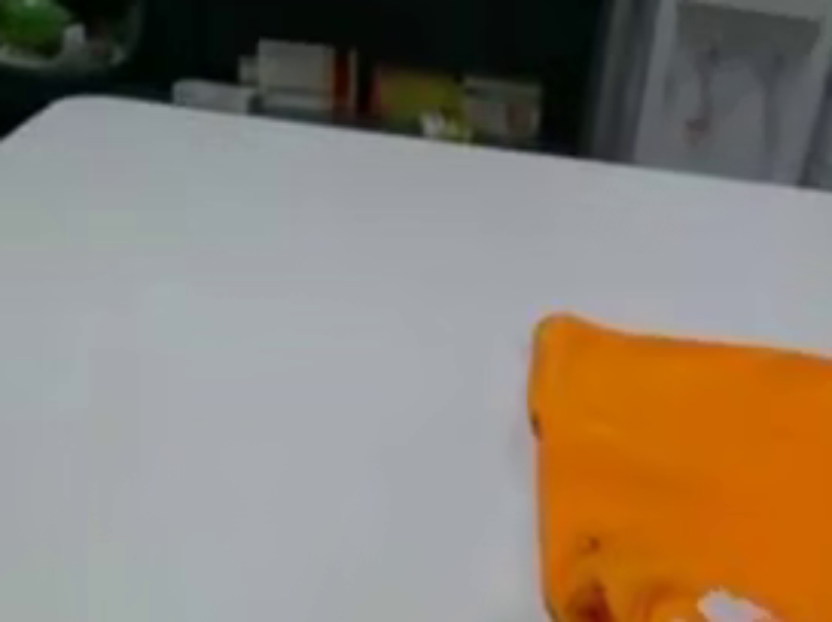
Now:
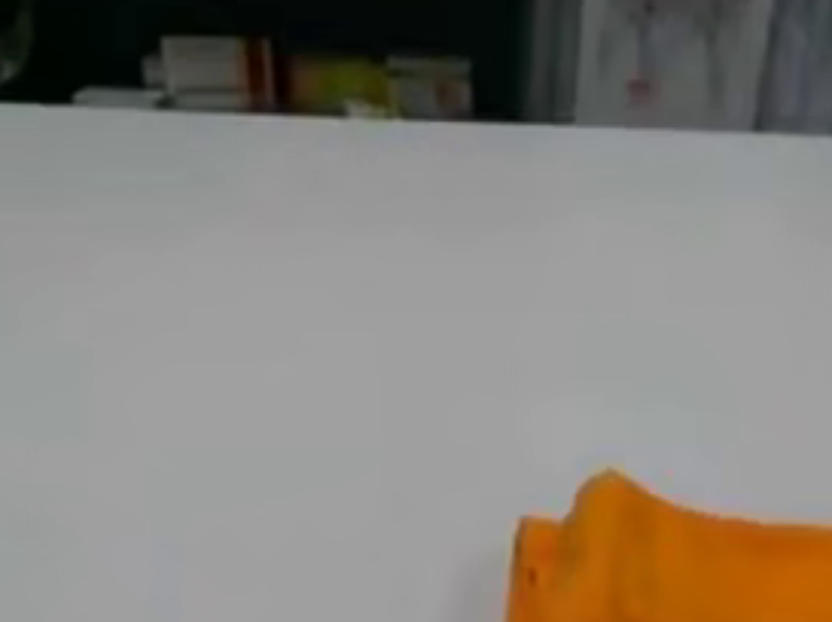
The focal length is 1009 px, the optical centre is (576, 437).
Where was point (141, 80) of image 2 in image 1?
[236, 77]
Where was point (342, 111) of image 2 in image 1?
[420, 124]
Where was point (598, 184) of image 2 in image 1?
[643, 221]
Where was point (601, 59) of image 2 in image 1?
[666, 97]
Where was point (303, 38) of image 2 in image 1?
[389, 52]
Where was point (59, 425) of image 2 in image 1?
[216, 368]
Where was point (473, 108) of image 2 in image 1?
[540, 132]
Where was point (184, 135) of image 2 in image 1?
[302, 147]
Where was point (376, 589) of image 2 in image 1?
[446, 505]
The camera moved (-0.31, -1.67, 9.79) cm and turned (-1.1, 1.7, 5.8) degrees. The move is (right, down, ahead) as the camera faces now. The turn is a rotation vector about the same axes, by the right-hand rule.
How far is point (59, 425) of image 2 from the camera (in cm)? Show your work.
In image 1: (216, 368)
Lens distortion: small
Without the rotation = (216, 368) rotated by (1.1, -1.7, -5.8) degrees = (175, 386)
Shift in x = 175 - 59 = 116 px
Pixels from centre = 175 - 576 = -401 px
Depth = (focal length · move right - pixels from centre · move ahead) / shift = (1009 · (-0.31) - (-401) · 9.79) / 116 = (-312.79 - (-3925.79)) / 116 = 3613 / 116 = 31.1 cm
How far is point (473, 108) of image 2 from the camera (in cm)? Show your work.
In image 1: (540, 132)
Lens distortion: small
Without the rotation = (540, 132) rotated by (1.1, -1.7, -5.8) degrees = (478, 117)
Shift in y = 117 - 108 = 9 px, too small to triangulate
Depth ≈ 180.3 cm
